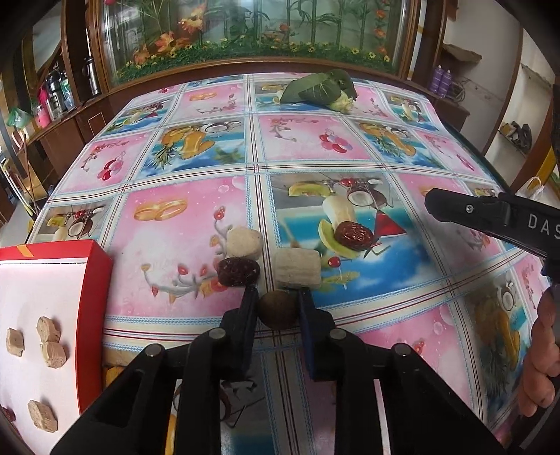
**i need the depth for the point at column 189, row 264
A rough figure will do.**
6 inches

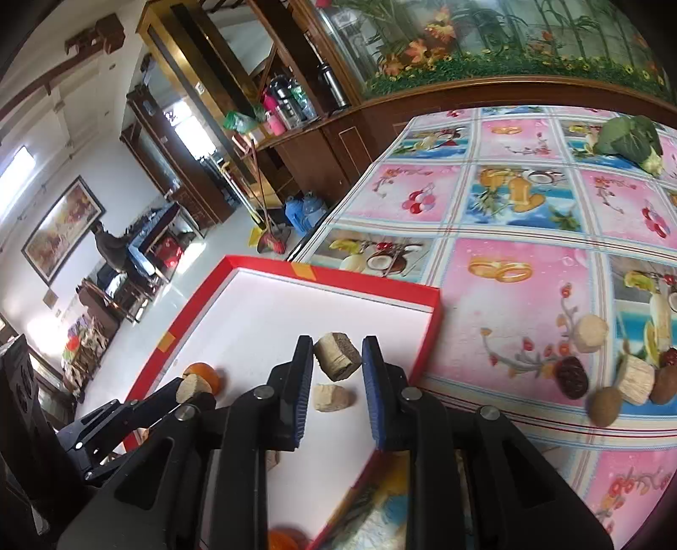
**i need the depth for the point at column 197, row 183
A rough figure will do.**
120 inches

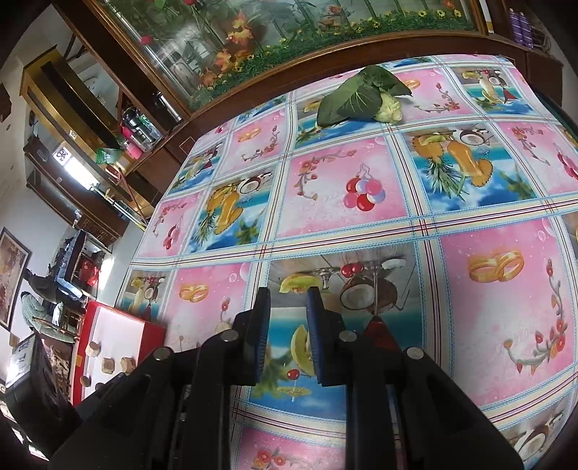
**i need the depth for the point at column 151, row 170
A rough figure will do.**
53 inches

